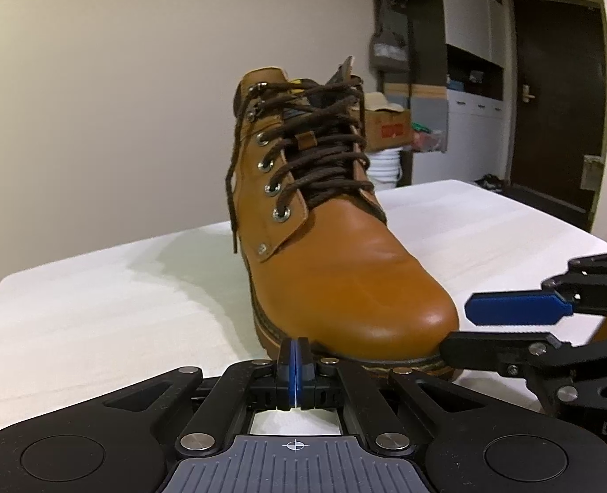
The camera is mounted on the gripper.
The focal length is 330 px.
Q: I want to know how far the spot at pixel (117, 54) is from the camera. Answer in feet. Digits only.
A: 4.3
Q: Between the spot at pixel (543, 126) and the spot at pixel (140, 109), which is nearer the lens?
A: spot at pixel (140, 109)
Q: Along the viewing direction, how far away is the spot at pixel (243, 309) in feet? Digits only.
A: 0.9
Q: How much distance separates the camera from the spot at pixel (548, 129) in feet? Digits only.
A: 7.9
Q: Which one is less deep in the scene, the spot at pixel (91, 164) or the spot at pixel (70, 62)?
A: spot at pixel (70, 62)
